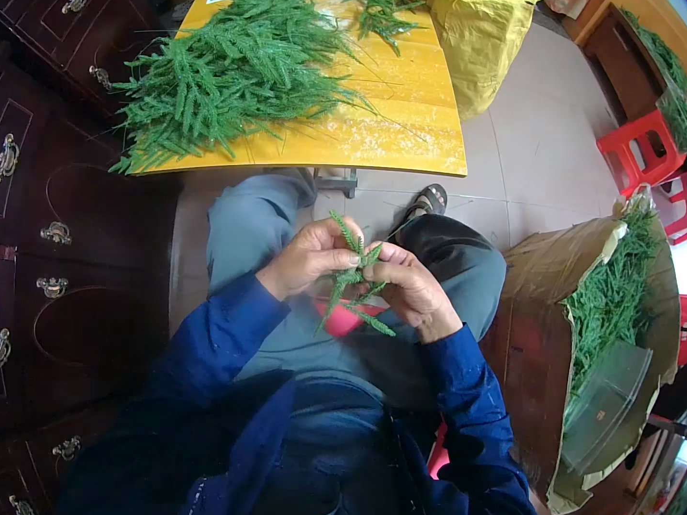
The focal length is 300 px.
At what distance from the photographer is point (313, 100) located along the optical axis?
0.37m

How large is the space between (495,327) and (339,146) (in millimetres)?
576

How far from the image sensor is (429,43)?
0.48 metres

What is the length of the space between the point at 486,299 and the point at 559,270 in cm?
24.3

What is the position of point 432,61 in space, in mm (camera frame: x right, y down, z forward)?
(187, -380, 473)

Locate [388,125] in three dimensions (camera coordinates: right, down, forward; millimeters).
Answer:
(79, -213, 448)

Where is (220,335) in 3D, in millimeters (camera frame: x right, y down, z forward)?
(-150, 98, 336)

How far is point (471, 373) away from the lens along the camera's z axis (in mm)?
340

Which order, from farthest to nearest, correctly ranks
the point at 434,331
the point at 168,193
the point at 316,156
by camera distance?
the point at 168,193 > the point at 316,156 > the point at 434,331

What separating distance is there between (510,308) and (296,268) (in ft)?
1.77

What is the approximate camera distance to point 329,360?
1.645 feet

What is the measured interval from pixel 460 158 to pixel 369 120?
16.3 cm

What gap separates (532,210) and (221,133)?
1164 mm

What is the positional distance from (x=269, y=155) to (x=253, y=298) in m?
0.23

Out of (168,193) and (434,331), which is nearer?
(434,331)

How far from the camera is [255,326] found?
37.6 cm

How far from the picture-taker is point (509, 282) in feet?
2.18

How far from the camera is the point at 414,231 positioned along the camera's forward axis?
75.6 cm

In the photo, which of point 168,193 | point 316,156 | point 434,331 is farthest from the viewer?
point 168,193

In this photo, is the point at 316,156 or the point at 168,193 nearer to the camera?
the point at 316,156

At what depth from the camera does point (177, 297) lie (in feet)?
3.08

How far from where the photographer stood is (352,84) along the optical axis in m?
0.46
